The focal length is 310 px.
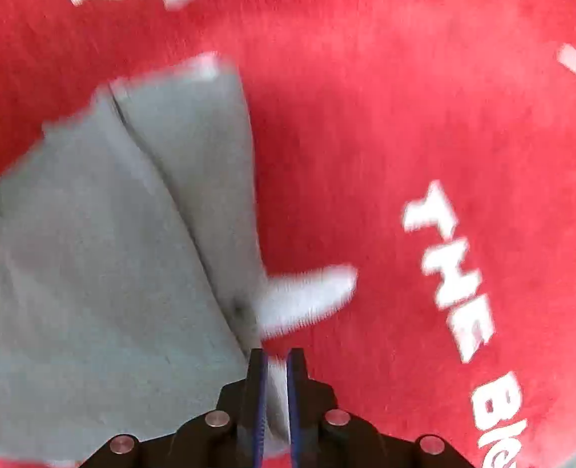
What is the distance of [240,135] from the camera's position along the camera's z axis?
17.9 centimetres

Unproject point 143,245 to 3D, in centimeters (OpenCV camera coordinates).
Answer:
(-8.6, 0.5, 17.1)

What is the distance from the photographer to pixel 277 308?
156 mm

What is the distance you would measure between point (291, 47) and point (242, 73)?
0.04 metres

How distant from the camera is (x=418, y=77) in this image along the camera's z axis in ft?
0.61

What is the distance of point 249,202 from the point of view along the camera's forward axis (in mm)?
169

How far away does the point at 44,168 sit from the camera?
0.649 feet

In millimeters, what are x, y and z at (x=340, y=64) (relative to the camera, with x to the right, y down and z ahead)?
(38, -123, 196)

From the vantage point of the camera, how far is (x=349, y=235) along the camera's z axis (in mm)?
163

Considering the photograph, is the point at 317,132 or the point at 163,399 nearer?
the point at 163,399

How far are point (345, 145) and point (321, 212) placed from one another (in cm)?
4.5

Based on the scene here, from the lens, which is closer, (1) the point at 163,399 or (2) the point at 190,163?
(1) the point at 163,399

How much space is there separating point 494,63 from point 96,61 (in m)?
0.32

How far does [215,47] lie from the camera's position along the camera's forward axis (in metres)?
0.20

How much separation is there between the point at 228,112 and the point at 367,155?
8.9 cm

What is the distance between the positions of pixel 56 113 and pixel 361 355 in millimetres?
315

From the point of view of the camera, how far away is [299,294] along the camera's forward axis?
15.7 centimetres

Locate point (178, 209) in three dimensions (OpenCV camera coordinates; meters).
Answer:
(-0.064, -0.016, 0.172)

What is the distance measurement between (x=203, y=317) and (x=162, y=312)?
0.085ft

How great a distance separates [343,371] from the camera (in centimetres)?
14.5
